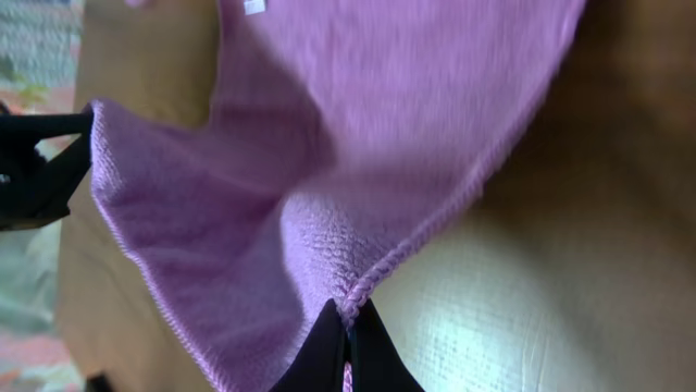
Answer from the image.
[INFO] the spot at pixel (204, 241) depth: 8.1 inches.
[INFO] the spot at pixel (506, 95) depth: 6.4 inches.
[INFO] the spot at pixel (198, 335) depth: 6.0 inches.
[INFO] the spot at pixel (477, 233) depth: 6.7 inches.
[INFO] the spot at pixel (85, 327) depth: 23.3 inches.
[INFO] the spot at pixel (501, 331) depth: 6.3 inches.
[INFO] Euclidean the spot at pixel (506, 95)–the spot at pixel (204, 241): 7.0 inches.
